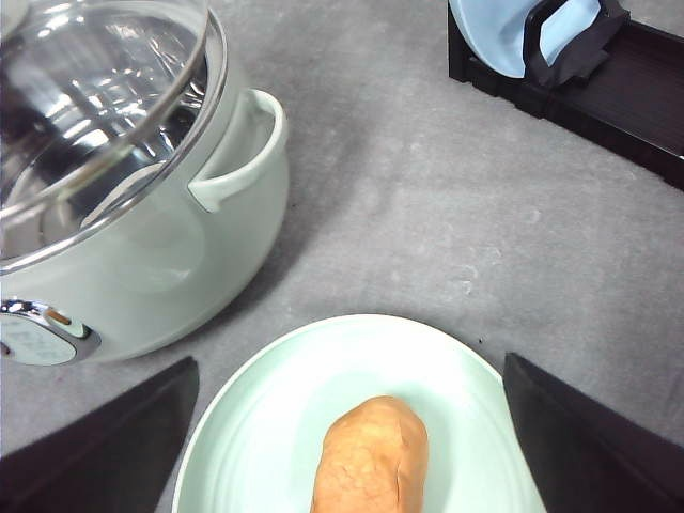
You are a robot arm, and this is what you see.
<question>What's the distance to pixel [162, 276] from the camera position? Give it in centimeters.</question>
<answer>approx. 27 cm</answer>
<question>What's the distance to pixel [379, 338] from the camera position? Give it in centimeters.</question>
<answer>approx. 30 cm</answer>
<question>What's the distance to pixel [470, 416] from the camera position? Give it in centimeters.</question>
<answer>approx. 28 cm</answer>
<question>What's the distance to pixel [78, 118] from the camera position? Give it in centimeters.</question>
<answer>approx. 38 cm</answer>
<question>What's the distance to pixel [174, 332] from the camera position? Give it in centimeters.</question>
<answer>approx. 31 cm</answer>
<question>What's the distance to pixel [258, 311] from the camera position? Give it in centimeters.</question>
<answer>approx. 34 cm</answer>
